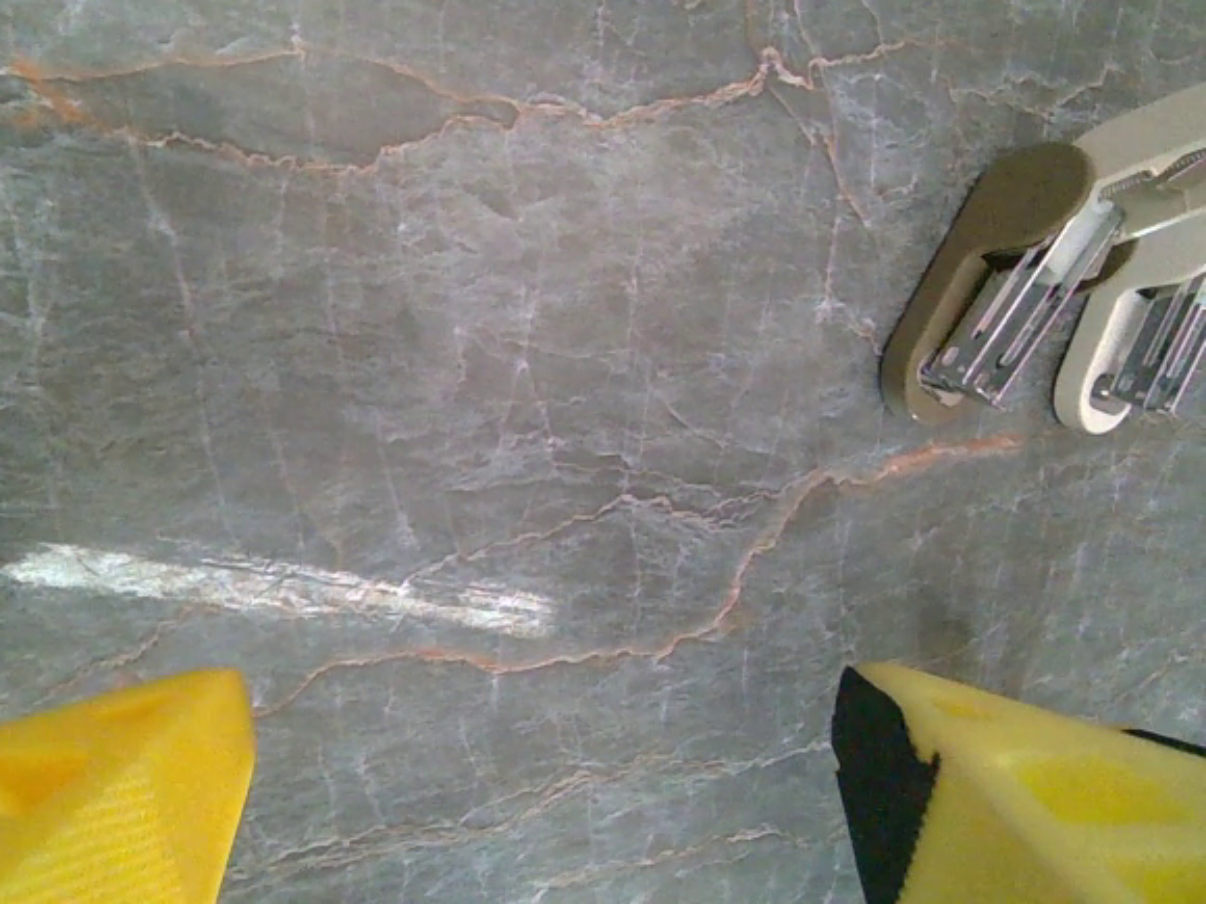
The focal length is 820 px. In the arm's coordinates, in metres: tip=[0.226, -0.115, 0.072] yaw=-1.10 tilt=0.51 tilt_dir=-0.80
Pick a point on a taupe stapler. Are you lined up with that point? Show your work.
Taupe stapler: pixel (1040, 281)
Going straight down, the gripper lands at: (377, 509)
Gap right in the picture ≈ 0.148 m
Gap up in the picture ≈ 0.030 m
Picture right, in the arm's axes = (cos(yaw), sin(yaw)) = (cos(-1.10), sin(-1.10)) = (0.454, -0.891)
Picture up, in the arm's axes = (-sin(yaw), cos(yaw)) = (0.891, 0.454)
Move = gap right × picture right + gap up × picture up = 0.148 × (0.454, -0.891) + 0.030 × (0.891, 0.454) = (0.094, -0.118) m
Goal = tip + move = (0.226, -0.115) + (0.094, -0.118) = (0.320, -0.233) m
Length of the move = √(0.094² + (-0.118)²) = 0.151 m
Lined up (within 0.02 m)? 0.151 ≥ 0.02, so no
